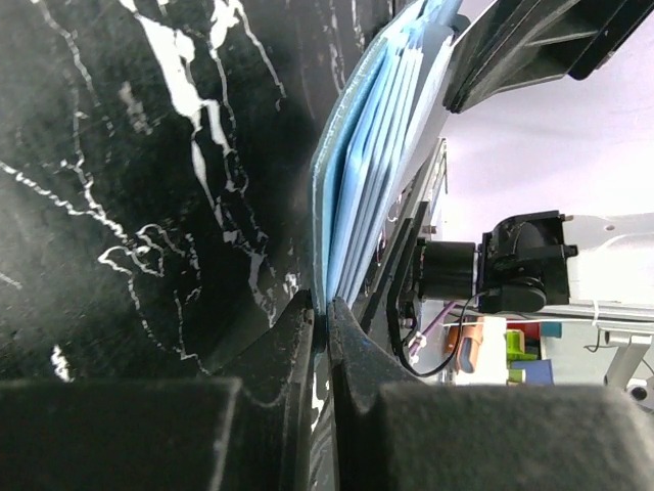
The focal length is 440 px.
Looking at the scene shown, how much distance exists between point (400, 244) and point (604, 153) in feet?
1.287

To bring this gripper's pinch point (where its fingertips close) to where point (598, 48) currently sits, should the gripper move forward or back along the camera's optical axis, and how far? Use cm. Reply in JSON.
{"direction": "forward", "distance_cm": 5.9}

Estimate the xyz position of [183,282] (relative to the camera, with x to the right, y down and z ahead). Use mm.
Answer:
(-42, 11, 128)

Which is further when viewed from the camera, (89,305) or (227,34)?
(227,34)

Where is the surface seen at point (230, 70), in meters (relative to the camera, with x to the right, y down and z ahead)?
(-0.032, -0.058, 0.147)

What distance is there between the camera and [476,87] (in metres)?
0.184

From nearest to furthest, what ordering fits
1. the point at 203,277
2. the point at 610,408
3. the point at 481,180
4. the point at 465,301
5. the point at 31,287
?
the point at 610,408 → the point at 31,287 → the point at 203,277 → the point at 465,301 → the point at 481,180

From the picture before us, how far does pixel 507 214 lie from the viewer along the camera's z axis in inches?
28.18

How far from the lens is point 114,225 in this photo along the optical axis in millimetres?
104

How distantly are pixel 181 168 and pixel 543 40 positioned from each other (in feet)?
0.526

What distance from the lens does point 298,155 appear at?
201 mm

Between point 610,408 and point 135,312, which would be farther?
point 135,312

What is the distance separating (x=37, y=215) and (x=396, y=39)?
0.090 meters

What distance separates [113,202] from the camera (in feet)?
0.340

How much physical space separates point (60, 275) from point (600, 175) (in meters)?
0.716

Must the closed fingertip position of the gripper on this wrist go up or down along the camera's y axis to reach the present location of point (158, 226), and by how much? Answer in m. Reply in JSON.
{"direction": "up", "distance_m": 0.024}

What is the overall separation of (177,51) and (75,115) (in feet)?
0.134

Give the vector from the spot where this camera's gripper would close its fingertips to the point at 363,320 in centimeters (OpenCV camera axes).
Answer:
(2.9, 3.6, 17.3)

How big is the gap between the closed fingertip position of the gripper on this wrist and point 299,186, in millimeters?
70

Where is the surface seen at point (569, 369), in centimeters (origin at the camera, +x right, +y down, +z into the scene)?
(170.7, 87.3, 307.2)

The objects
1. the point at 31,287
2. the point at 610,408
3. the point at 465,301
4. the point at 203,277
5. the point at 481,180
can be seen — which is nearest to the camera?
the point at 610,408

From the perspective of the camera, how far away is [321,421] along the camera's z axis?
0.240 m

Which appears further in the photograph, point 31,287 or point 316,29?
point 316,29

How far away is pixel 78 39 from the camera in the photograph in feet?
0.306

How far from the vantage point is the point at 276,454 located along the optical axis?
53mm

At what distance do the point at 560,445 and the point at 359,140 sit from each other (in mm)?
74

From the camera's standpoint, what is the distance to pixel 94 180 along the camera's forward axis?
0.099m
